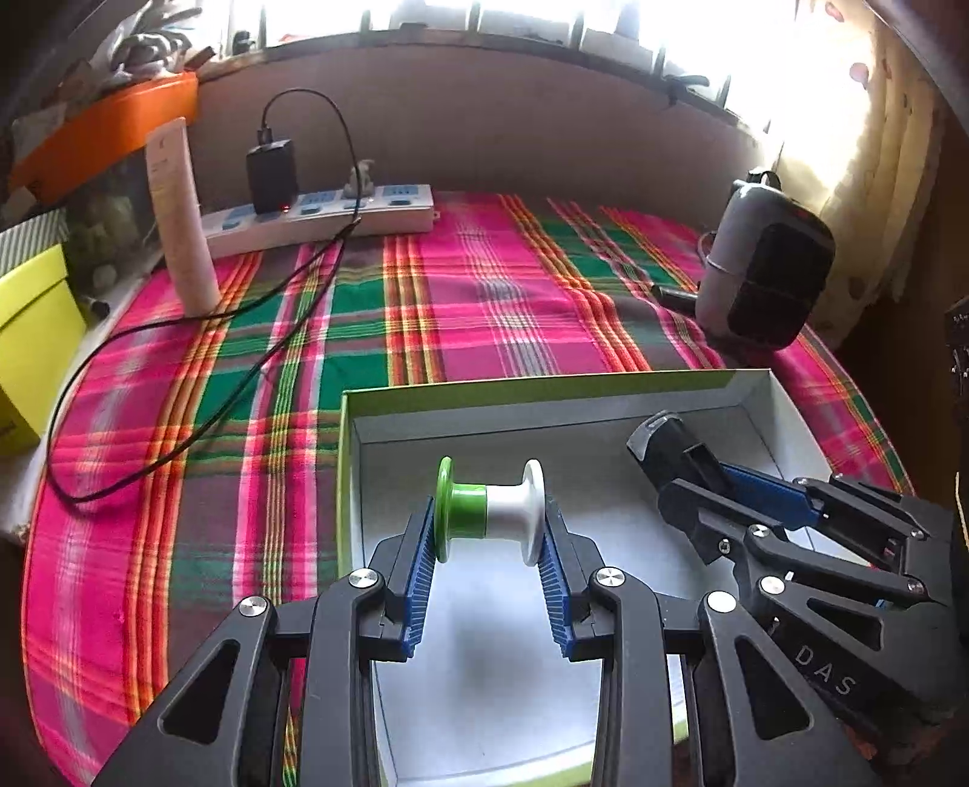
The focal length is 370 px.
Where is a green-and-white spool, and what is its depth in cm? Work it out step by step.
Pixel: (466, 509)
Edge pixels: (434, 509), (544, 512)
Span in the image = sqrt((544 - 434)^2 + (512 - 509)^2) = 110 px
Actual span ≈ 3.0 cm
Distance from the camera = focal length * actual span / span in the image = 370 * 3.0 / 110 = 10.1 cm
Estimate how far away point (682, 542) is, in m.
0.147
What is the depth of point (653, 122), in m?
0.387
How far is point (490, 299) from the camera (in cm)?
24.2
